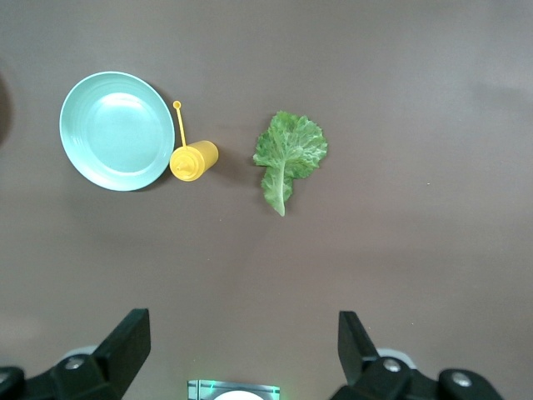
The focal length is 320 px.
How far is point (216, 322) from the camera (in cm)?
65.0
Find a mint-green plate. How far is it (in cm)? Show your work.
Location: (117, 130)
Endpoints: (117, 72), (117, 190)
Apparent size = 190 - 72 = 118 px
True size: about 19.9 cm
Distance = focal length * true size / apparent size = 320 * 19.9 / 118 = 54.0 cm
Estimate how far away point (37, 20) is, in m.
0.531
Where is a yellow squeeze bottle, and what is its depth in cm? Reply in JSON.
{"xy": [193, 161], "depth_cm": 42.5}
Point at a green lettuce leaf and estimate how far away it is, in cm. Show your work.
Location: (287, 159)
Endpoints: (262, 189), (311, 120)
Apparent size = sqrt((311 - 262)^2 + (189 - 120)^2) = 85 px
True size: about 14.3 cm
Distance = focal length * true size / apparent size = 320 * 14.3 / 85 = 53.8 cm
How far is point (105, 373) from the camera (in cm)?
11.1
